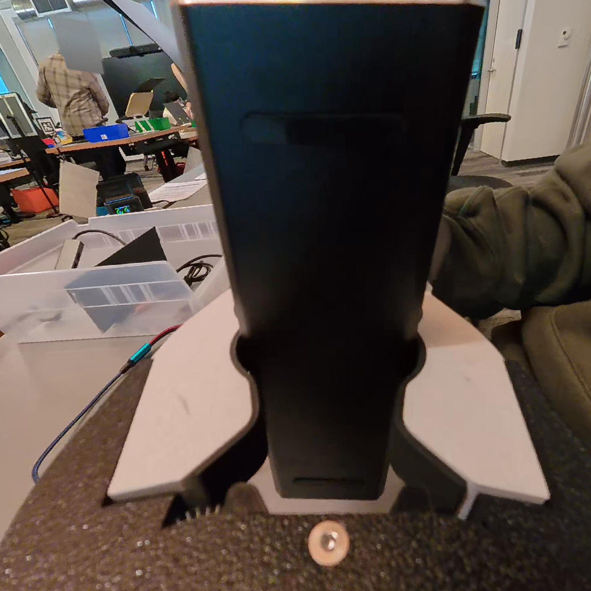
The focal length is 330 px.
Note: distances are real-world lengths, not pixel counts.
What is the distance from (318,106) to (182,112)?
534.8 cm

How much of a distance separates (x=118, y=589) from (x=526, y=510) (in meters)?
0.064

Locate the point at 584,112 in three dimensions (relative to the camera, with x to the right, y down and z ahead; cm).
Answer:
(268.9, -168.9, 288.2)

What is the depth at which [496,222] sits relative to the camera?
0.983 feet

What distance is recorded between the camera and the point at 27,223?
4.645 meters

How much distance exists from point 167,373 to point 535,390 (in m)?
0.092

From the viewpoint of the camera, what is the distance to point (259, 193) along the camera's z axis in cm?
6.8

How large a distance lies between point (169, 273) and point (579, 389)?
37.2 centimetres

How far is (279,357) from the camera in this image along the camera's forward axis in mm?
91

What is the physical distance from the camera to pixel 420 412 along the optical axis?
70mm

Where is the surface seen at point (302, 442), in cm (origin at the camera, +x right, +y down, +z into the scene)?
(0.3, 5.0, 10.7)

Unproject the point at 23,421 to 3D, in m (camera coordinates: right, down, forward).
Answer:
(-0.259, 0.124, 0.340)

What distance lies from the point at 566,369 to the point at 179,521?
0.263 meters

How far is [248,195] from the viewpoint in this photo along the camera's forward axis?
68 millimetres

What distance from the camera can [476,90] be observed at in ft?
13.676

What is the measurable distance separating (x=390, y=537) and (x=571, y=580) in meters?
0.027

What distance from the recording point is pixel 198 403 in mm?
78

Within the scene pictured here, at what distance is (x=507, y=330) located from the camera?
0.327 metres
